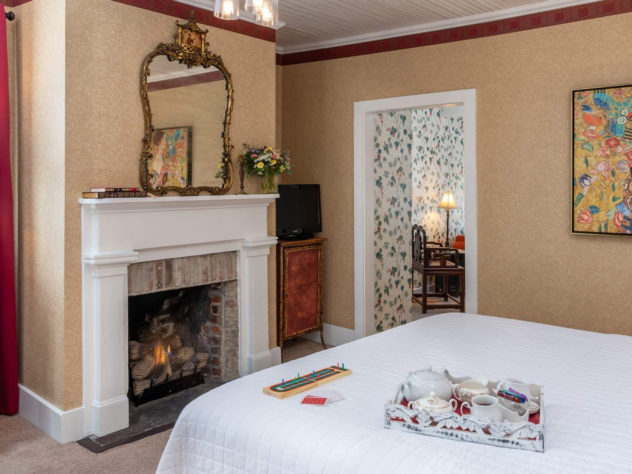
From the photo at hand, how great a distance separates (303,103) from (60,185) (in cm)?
263

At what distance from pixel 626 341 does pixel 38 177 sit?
334 cm

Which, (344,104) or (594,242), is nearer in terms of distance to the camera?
(594,242)

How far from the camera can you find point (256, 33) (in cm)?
417

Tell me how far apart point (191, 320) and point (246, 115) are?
1.56m

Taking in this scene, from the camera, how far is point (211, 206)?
384 cm

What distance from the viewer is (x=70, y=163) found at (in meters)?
3.20

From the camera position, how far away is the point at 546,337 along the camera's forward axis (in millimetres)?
2875

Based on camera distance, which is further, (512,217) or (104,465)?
(512,217)

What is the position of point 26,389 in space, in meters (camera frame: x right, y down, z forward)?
(-1.76, 0.93, 3.59)

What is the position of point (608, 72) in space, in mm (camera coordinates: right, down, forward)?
(1915, -1076, 3625)

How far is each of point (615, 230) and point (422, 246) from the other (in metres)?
3.90

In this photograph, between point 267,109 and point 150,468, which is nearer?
point 150,468

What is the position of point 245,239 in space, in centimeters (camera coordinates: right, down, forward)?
(-50, 2, 409)

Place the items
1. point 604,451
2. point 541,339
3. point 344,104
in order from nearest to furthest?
point 604,451 → point 541,339 → point 344,104

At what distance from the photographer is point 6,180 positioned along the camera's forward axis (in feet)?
11.3

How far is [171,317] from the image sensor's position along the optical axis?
13.6 ft

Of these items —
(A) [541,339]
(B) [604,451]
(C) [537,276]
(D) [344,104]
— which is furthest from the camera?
(D) [344,104]

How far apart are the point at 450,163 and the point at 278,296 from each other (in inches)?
184

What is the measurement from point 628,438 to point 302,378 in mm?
1166

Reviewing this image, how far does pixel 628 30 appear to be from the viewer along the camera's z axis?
3.53 metres

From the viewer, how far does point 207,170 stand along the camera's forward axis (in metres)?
3.86

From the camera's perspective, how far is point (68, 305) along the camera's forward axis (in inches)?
128
